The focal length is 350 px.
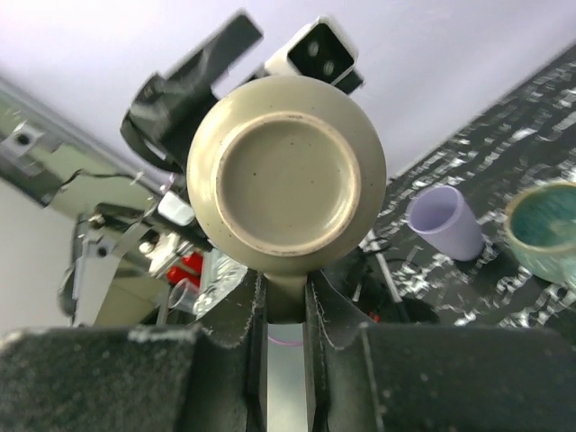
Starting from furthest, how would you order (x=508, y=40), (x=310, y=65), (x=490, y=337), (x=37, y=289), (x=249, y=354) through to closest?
(x=37, y=289)
(x=508, y=40)
(x=310, y=65)
(x=249, y=354)
(x=490, y=337)

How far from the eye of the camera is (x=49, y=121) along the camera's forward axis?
0.650m

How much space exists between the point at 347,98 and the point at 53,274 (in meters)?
2.531

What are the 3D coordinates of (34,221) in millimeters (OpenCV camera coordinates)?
(-1689, 13, 2290)

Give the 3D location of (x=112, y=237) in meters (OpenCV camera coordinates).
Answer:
(-0.498, 0.048, 0.972)

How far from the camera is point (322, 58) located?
26.5cm

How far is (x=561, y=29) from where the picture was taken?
0.635 m

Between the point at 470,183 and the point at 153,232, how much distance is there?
118.7 cm

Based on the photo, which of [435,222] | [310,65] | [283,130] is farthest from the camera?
[435,222]

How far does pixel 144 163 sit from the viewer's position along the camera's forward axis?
2.414ft

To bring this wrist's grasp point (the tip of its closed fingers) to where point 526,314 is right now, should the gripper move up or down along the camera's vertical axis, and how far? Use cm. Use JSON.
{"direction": "down", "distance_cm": 9.6}

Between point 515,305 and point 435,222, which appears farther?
point 435,222

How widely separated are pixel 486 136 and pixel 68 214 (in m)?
2.701

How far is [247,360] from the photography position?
6.1cm

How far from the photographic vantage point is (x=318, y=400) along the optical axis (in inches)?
2.57

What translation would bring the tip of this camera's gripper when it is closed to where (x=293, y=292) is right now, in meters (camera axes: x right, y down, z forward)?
(0.003, 0.005, -0.028)

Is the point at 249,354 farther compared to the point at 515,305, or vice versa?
the point at 515,305

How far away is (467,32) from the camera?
2.087 feet

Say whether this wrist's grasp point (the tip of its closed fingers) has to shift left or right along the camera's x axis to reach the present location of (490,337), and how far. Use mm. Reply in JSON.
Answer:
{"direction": "right", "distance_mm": 21}

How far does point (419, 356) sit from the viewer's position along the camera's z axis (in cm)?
3.2

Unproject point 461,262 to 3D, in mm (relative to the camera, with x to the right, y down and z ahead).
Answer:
(254, 64, 525)

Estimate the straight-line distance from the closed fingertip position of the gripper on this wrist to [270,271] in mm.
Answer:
35

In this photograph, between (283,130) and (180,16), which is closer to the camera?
(283,130)

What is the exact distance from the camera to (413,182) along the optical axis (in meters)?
0.691

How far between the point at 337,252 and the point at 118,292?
328.4cm

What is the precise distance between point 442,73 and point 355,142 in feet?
2.256

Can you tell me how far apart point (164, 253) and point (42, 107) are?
2.725ft
